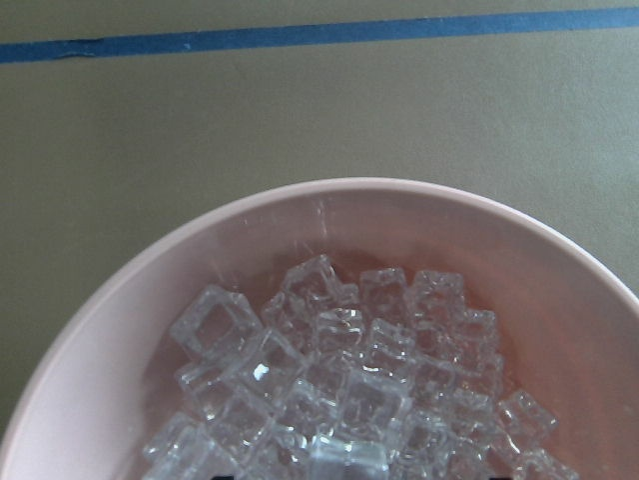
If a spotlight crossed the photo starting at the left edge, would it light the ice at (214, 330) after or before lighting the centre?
before
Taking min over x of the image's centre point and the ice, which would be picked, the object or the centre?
the object
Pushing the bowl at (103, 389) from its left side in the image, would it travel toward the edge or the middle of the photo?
the middle
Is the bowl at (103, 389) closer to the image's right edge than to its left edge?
no
